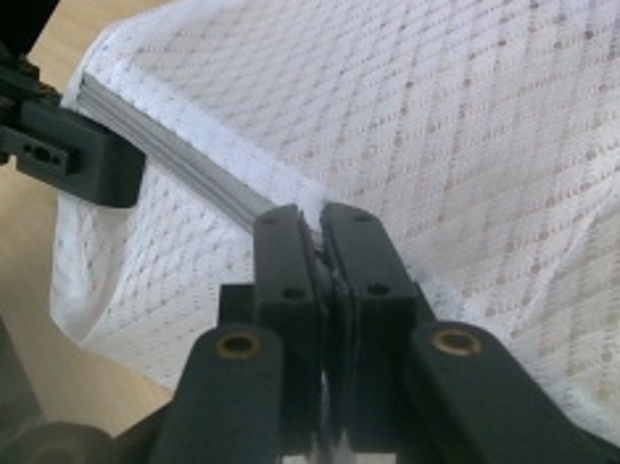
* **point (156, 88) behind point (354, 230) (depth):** 0.05m
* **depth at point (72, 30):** 0.39m
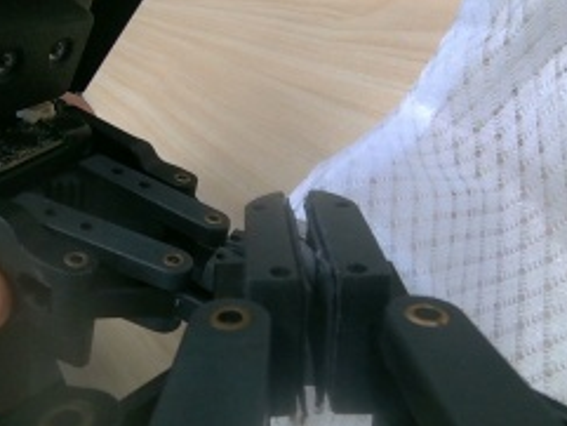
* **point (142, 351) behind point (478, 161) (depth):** 0.08m
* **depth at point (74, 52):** 0.15m
